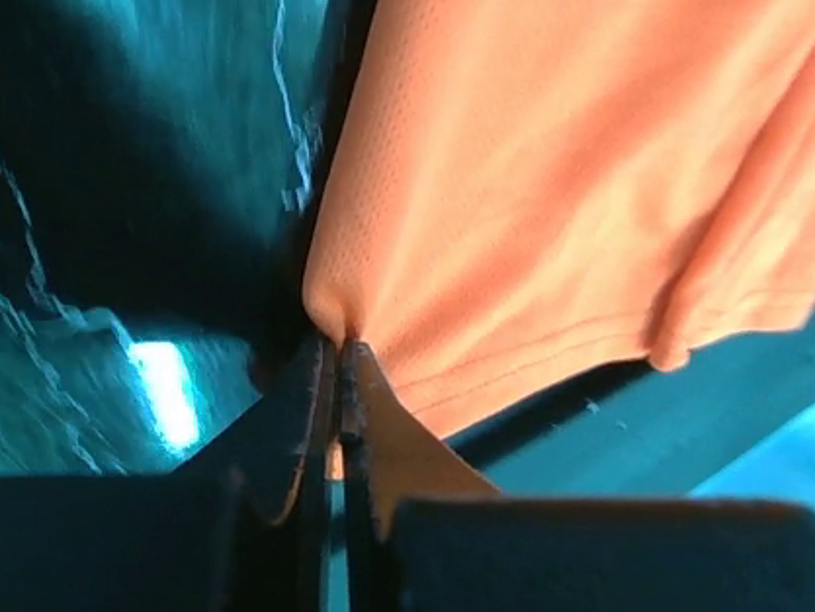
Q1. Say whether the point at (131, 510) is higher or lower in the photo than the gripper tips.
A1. lower

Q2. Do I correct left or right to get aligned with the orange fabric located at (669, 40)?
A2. right

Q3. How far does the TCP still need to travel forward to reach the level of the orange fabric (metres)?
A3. 0.055 metres

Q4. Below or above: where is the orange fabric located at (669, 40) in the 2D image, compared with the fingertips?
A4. above

